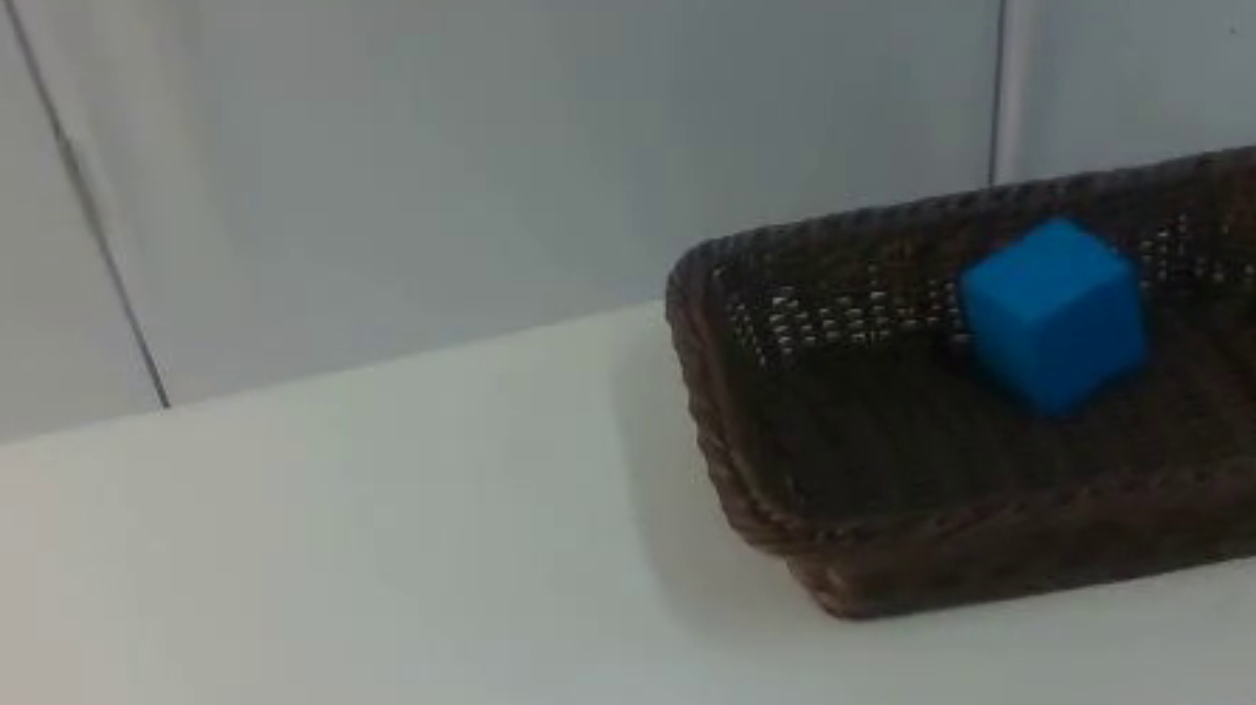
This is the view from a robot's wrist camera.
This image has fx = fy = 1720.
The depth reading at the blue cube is 671 millimeters.
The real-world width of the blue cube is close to 71 millimeters.
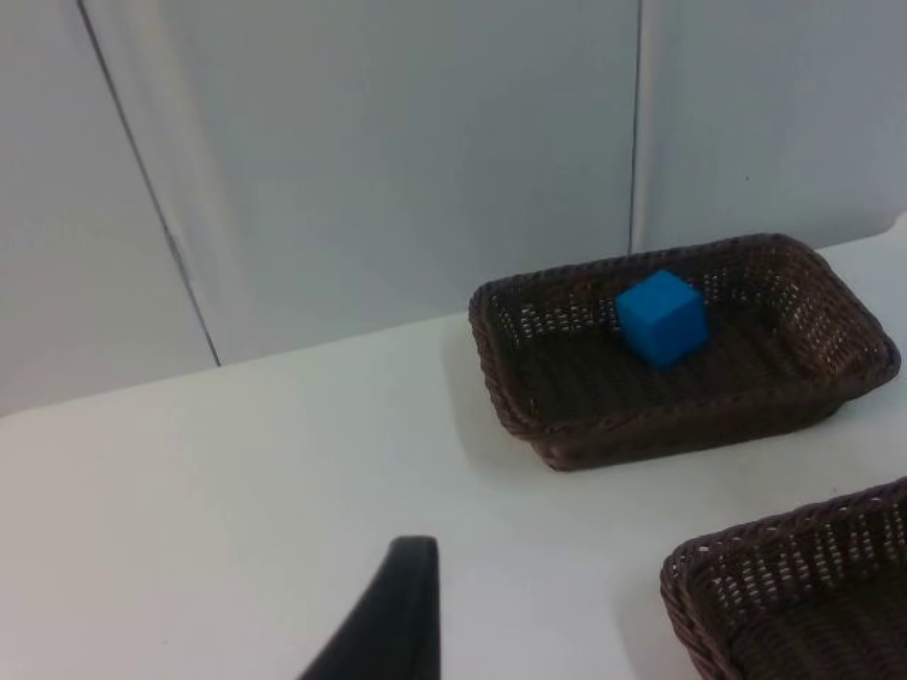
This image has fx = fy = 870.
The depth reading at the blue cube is 683 millimeters.
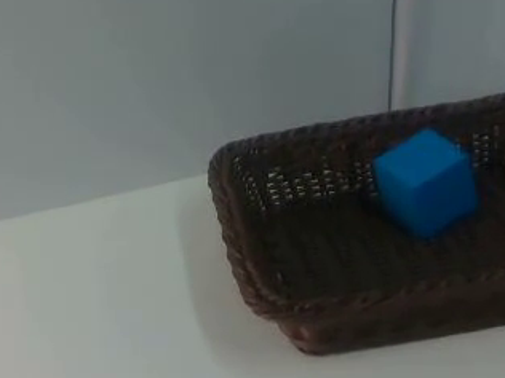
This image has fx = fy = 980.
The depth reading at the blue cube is 683 millimeters.
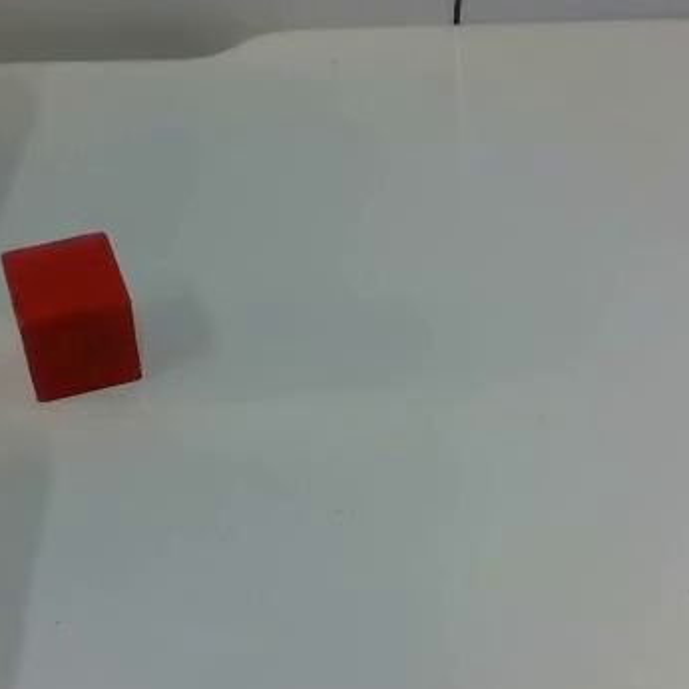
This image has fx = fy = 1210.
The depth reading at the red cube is 519 millimeters.
